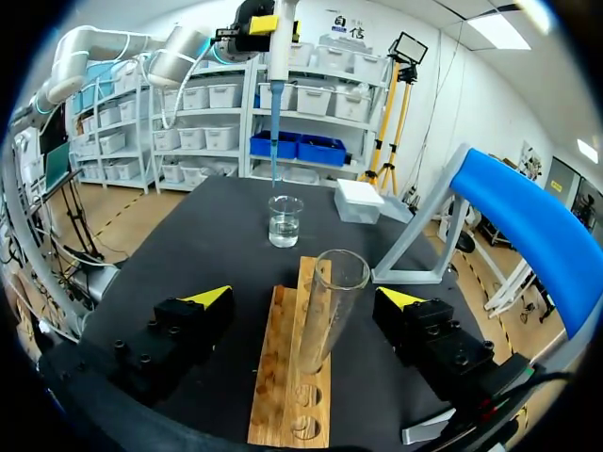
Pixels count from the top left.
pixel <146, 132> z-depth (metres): 1.9
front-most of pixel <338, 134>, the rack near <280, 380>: rack near <280, 380>
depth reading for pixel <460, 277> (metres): 1.4
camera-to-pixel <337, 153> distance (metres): 1.6
